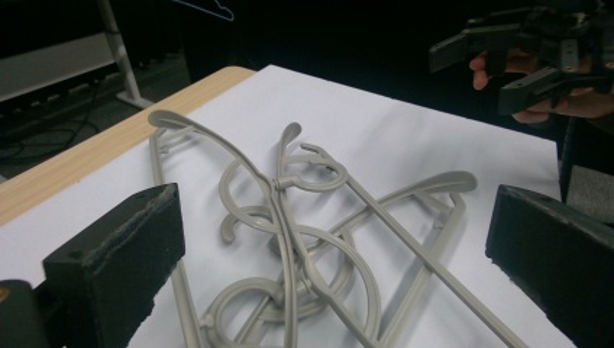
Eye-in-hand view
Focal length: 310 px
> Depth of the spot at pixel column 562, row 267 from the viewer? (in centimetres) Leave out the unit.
6.9
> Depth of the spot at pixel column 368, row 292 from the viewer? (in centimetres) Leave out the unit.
25.2
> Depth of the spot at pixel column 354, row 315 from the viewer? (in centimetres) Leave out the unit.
25.4
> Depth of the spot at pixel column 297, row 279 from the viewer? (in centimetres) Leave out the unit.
26.8
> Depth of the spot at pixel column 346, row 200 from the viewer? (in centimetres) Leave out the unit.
35.2
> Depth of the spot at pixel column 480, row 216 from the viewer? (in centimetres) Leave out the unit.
34.4
